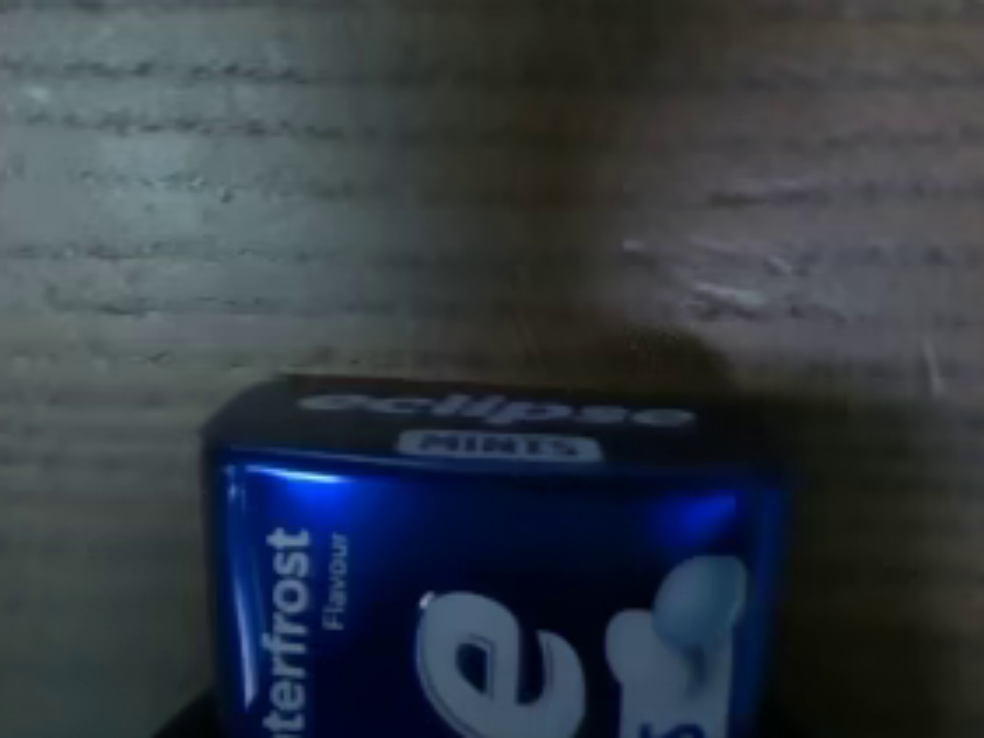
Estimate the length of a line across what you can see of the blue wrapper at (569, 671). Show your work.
Actual size ≈ 3.2 cm
Edge pixels: (218, 671), (761, 671)
Apparent size = 761 - 218 = 543 px
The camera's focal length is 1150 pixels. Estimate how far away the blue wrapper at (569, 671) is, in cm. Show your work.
Depth = focal length · actual size / apparent size = 1150 · 3.2 / 543 = 6.8 cm
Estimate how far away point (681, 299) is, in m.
0.092
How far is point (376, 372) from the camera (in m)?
0.093
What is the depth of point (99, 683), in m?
0.098
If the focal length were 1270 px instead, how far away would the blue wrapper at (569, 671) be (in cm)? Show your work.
Depth = focal length · actual size / apparent size = 1270 · 3.2 / 543 = 7.5 cm
